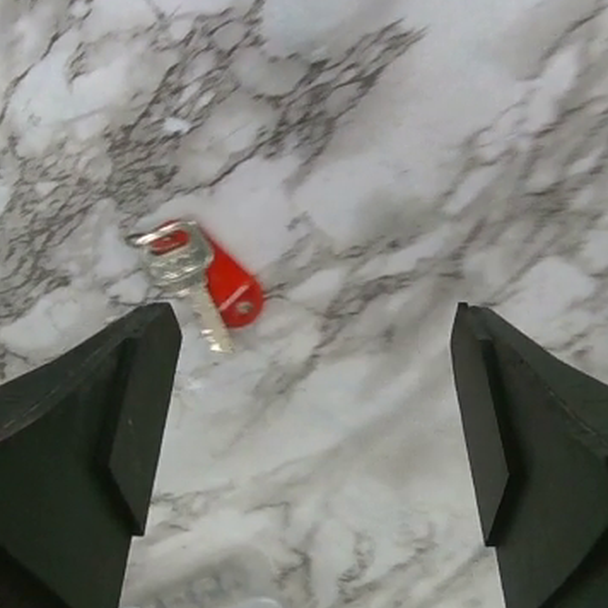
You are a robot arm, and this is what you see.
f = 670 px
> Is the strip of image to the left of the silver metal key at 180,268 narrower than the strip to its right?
yes
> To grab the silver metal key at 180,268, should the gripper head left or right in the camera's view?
left
